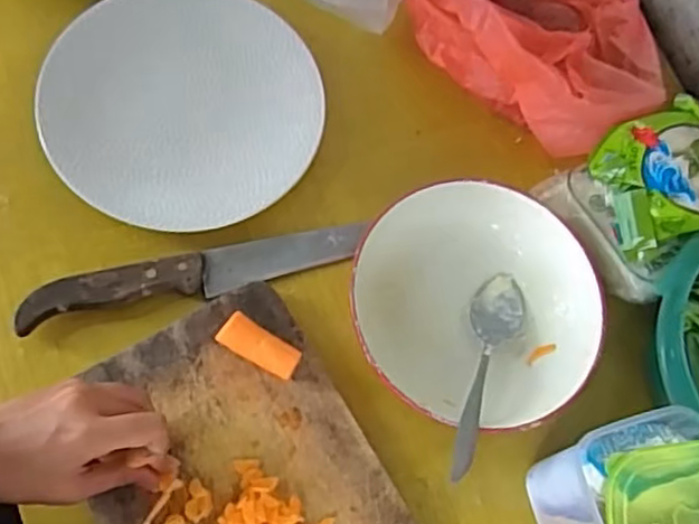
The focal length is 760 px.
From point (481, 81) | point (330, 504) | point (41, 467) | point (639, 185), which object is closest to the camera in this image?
point (41, 467)

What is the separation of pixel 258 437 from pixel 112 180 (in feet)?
0.68

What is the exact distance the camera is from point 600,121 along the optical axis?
561mm

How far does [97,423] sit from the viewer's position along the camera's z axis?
1.364ft

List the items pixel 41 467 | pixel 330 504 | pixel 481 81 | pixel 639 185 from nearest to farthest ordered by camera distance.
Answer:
pixel 41 467 < pixel 330 504 < pixel 639 185 < pixel 481 81

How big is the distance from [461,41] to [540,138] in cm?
9.7

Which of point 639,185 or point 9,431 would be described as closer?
point 9,431

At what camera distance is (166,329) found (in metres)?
0.51

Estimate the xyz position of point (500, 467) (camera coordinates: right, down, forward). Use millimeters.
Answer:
(105, 143, 530)

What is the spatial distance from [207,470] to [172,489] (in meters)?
0.03

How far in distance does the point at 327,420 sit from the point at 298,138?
20.2 centimetres

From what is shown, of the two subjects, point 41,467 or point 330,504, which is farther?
point 330,504

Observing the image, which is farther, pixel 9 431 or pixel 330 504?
pixel 330 504

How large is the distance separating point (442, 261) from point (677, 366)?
7.17 inches

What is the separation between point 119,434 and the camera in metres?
0.42

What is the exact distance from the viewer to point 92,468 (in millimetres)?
446

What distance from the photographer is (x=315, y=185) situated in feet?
1.93

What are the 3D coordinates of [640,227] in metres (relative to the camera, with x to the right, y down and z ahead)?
(0.206, -0.024, 0.541)

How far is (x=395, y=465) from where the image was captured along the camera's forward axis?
525mm

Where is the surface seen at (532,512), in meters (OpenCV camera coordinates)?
(0.124, 0.169, 0.515)

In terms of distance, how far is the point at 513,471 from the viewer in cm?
52.9

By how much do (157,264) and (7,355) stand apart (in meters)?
0.11

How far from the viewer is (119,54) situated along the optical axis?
0.57 metres
